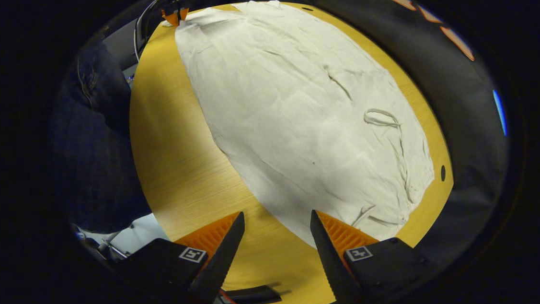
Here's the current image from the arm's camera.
Looking at this photo, what's the depth of the spot at (378, 181)? Measure in centimetres. -> 19.7 cm.
Could you work out the distance between the spot at (273, 87) and the spot at (228, 55)? Measure in centimetres. -> 11.9 cm.
Compute the norm of the vector from the spot at (372, 64) to the spot at (295, 54). Measure in centimetres. -> 19.7 cm.
Next: the spot at (372, 64) or the spot at (316, 187), which is closer to the camera? -> The spot at (316, 187).
For this image, determine the depth of the spot at (312, 120). Measure in centimetres. -> 20.8 cm.
What's the depth to the spot at (295, 54)? Measure in centimetres. -> 24.0 cm.
